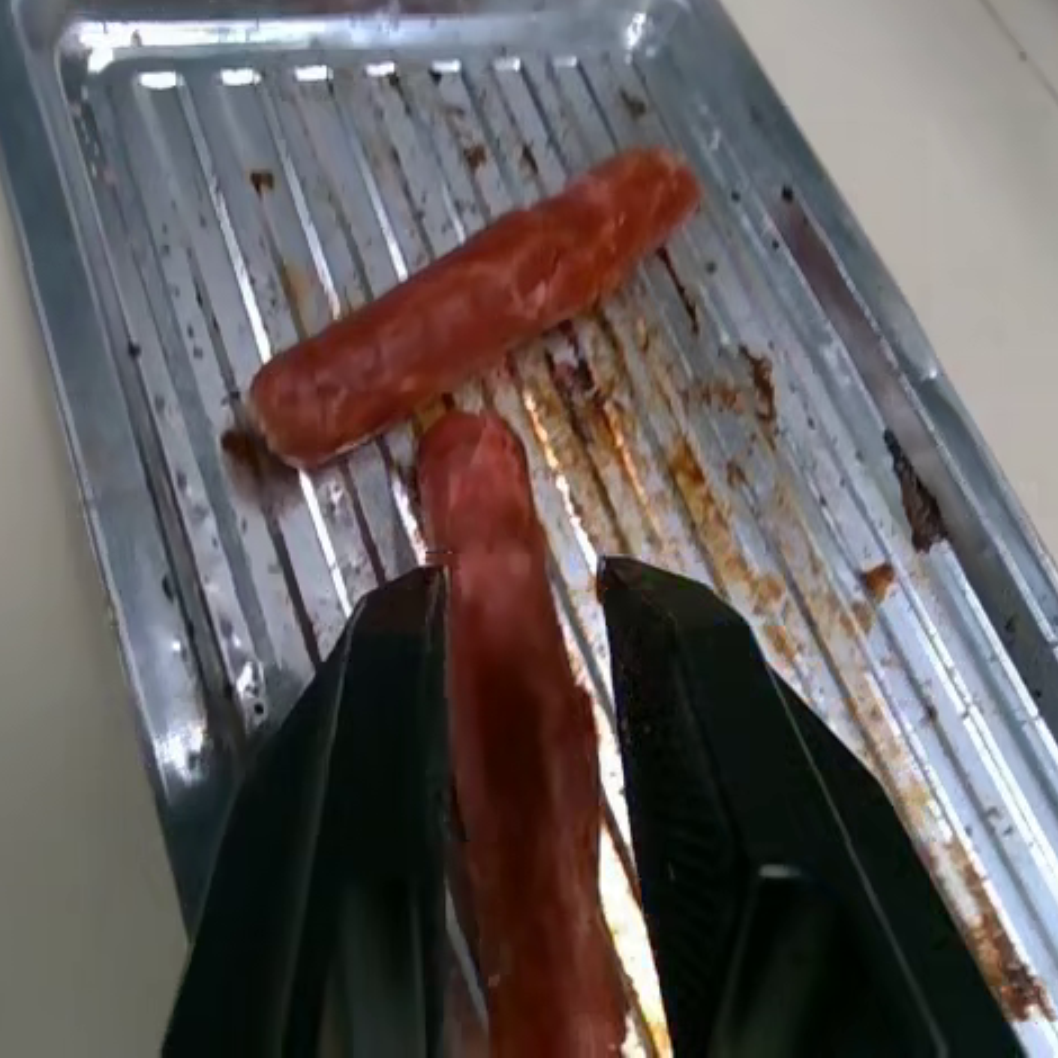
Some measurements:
depth of the sausage at 554,257
Round it.
=> 14 cm
